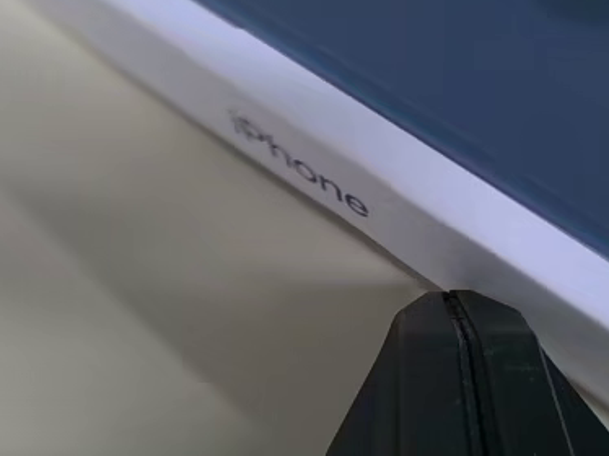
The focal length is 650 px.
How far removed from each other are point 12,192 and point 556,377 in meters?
0.09

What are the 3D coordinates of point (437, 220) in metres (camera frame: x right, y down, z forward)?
(0.017, -0.001, 0.080)

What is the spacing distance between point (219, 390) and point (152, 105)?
0.180ft

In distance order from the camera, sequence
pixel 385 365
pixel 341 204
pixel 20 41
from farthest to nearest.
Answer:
pixel 20 41, pixel 341 204, pixel 385 365

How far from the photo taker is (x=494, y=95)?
0.282ft

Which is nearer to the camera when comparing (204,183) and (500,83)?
(500,83)

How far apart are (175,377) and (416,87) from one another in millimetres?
56

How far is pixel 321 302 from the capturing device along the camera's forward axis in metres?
0.11

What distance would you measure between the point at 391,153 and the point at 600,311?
0.03 m

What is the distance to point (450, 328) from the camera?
75mm

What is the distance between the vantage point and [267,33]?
0.303ft

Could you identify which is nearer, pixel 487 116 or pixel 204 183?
pixel 487 116

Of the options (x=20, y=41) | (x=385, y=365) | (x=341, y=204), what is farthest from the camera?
(x=20, y=41)

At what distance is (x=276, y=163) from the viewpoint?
0.327 feet

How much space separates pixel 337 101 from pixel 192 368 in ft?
0.15

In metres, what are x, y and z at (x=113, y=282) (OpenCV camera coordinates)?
(-0.031, 0.009, 0.108)

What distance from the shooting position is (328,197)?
0.316 feet

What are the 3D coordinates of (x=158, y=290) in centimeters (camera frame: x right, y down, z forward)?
(-2.3, 1.0, 10.7)

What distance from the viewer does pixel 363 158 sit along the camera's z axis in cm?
8.3

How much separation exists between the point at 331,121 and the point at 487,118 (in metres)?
0.02

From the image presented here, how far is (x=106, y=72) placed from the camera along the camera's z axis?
12.6 centimetres

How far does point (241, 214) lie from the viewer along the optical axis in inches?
4.45

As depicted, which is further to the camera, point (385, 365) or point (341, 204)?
point (341, 204)
